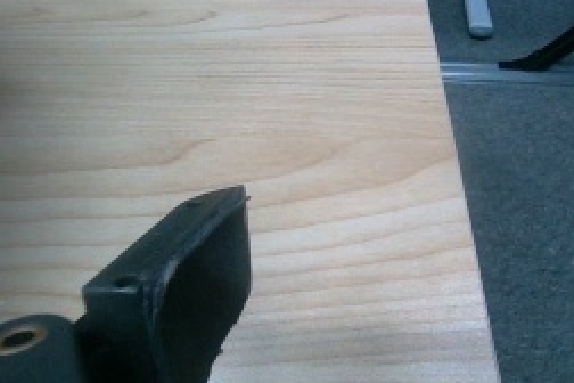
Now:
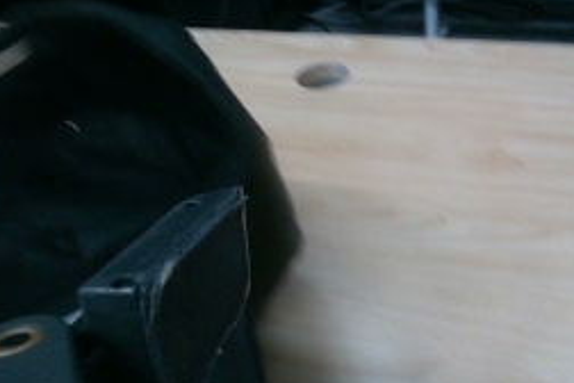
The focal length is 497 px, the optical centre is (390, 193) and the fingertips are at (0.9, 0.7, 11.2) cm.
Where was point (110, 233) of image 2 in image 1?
out of view
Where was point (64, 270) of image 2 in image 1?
out of view
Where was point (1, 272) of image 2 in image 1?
out of view
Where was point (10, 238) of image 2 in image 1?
out of view
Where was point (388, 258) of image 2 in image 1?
[139, 54]
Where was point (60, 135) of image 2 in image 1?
out of view
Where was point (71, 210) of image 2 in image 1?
out of view
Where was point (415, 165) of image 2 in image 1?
out of view
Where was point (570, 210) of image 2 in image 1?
out of view
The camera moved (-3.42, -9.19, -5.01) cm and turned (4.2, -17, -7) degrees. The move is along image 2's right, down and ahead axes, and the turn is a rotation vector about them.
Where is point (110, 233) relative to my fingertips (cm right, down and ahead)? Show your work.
Match in image 1: out of view, so can't triangulate
Depth by eye ≈ 27.6 cm
Right of the camera ≈ -15.7 cm
Down from the camera ≈ 2.3 cm
From the fingertips = (right, down, depth) - fingertips = (-15.7, 2.3, 27.6) - (0.9, 0.7, 11.2) = (-16.6, 1.6, 16.4) cm
Would closing now pinch that exact spot? no
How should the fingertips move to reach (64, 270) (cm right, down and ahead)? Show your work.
Match in image 1: out of view, so can't triangulate
Depth by eye ≈ 26.3 cm
Right of the camera ≈ -17.4 cm
Down from the camera ≈ 4.1 cm
From the fingertips = (right, down, depth) - fingertips = (-17.4, 4.1, 26.3) - (0.9, 0.7, 11.2) = (-18.3, 3.4, 15.1) cm
Would closing now pinch that exact spot? no
